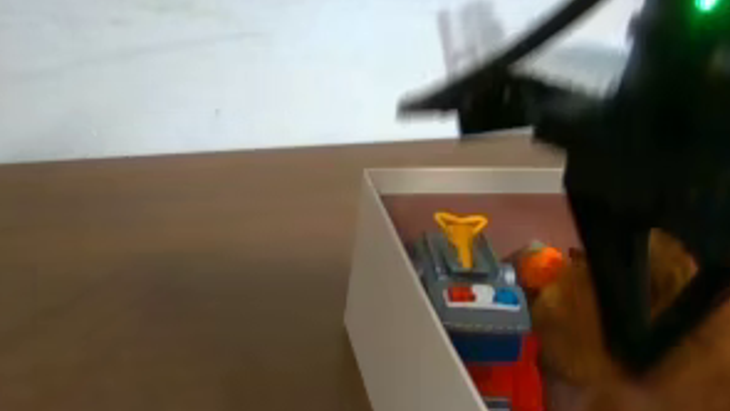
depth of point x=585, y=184 Around 268 mm.
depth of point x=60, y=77 Around 567 mm.
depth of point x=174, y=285 Around 454 mm.
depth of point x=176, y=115 Around 613 mm.
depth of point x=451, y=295 Around 344 mm.
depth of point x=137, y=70 Around 587 mm.
